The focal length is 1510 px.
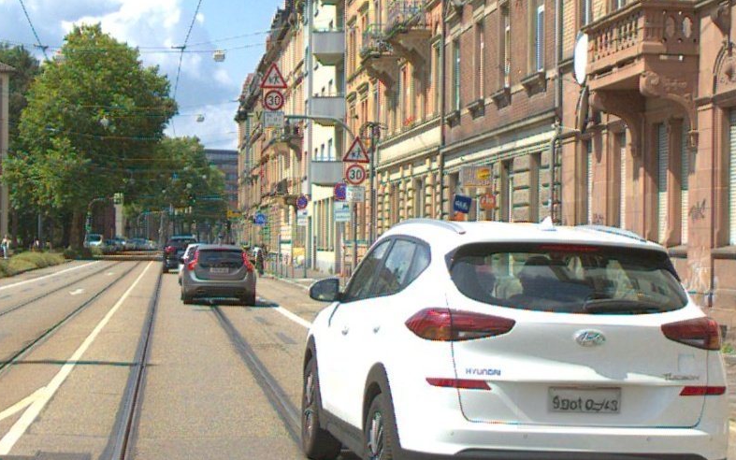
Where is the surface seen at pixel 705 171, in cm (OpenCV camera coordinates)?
(496, -82, 2248)

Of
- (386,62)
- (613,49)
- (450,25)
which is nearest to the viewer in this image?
(613,49)

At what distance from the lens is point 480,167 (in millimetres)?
36221

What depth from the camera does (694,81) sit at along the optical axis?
2275 centimetres

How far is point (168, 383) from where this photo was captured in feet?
53.4

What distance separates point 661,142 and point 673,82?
268 centimetres

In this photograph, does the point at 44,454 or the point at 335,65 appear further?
the point at 335,65

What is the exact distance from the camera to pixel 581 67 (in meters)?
28.2

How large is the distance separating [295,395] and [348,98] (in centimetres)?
5034

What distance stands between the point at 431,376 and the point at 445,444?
1.11 feet

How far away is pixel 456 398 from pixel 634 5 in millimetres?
16489

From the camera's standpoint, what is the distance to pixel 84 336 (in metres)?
23.6

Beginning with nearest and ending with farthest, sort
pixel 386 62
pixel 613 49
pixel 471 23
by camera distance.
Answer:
1. pixel 613 49
2. pixel 471 23
3. pixel 386 62

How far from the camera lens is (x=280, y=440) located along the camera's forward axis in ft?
38.3

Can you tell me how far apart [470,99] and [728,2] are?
18.3m

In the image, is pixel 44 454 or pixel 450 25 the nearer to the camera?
pixel 44 454

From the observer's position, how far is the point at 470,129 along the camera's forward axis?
39639 mm

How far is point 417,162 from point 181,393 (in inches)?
1305

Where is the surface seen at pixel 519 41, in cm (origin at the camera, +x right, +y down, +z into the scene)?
(340, -404, 3412)

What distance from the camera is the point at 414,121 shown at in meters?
48.7

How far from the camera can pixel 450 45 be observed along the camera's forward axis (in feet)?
140

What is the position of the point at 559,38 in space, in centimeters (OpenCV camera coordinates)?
(383, -366, 3052)

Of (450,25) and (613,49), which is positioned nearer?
(613,49)
